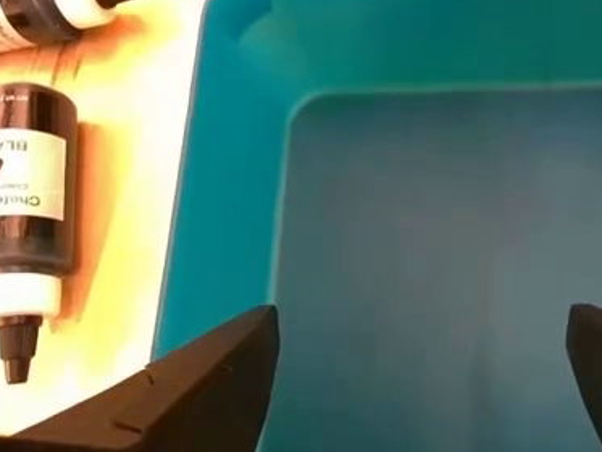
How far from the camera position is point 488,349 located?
183 mm

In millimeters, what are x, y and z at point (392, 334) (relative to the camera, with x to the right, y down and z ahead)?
(35, 41, 194)

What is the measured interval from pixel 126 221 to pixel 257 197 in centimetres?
6.9

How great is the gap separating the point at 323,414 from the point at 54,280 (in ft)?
0.388

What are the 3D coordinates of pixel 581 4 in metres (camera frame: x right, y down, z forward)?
(0.095, -0.076, 0.165)

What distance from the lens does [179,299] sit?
0.154m

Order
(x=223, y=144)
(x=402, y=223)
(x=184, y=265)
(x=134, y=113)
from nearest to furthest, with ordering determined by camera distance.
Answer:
(x=184, y=265), (x=223, y=144), (x=402, y=223), (x=134, y=113)

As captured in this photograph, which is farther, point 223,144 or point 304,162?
point 304,162

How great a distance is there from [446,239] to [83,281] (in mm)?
154

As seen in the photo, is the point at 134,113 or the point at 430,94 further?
the point at 134,113

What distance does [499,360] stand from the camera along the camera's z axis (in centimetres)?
18.1

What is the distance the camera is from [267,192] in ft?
0.702

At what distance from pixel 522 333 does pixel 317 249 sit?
3.36 inches

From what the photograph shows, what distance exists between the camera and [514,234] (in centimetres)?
19.2

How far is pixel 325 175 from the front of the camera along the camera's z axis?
0.722 ft

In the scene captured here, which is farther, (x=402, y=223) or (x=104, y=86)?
(x=104, y=86)

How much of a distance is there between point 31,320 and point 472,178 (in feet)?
0.586

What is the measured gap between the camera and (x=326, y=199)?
0.712 ft

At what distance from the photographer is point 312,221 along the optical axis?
0.216 m

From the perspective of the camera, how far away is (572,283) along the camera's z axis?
18.1 centimetres

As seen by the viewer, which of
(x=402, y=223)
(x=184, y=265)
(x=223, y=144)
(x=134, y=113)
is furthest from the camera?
(x=134, y=113)

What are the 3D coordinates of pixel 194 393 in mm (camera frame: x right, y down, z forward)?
(-14, 22, 71)

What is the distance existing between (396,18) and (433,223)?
7.8cm
